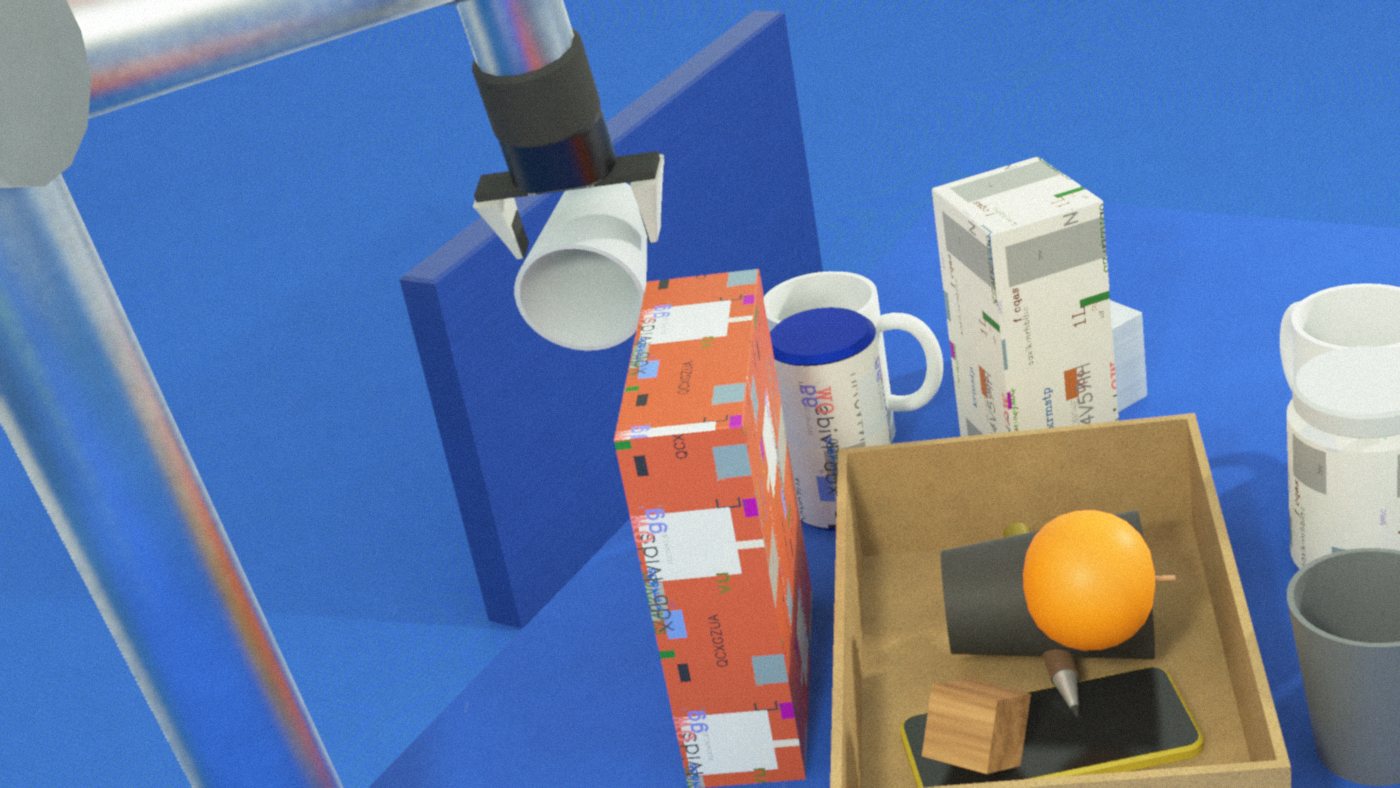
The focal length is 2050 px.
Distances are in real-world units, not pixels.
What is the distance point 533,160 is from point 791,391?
201 mm

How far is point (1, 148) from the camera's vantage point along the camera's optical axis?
0.629 m

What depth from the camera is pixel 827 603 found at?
3.844 feet

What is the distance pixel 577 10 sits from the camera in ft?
15.393

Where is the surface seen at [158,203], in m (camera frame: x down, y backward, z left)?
(-0.378, -4.071, 1.076)

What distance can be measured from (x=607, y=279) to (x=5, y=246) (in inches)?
23.05

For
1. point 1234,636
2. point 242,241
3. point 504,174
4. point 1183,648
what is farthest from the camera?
point 242,241

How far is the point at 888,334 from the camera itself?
4.717 ft

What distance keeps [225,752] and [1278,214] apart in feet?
8.898

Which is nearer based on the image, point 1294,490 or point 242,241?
point 1294,490

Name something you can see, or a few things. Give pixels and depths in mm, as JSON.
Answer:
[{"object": "box", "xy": [1026, 300], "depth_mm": 1160}, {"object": "cup", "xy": [584, 280], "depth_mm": 1221}]

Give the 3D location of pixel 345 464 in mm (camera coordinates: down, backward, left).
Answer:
(104, -3034, 525)

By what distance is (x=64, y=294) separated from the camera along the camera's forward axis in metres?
0.681

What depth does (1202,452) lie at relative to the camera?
110.7cm

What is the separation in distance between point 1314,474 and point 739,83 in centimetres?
188.2

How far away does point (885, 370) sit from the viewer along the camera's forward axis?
1.294m

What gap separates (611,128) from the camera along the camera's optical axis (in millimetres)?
2667

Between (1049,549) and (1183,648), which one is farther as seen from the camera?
(1183,648)
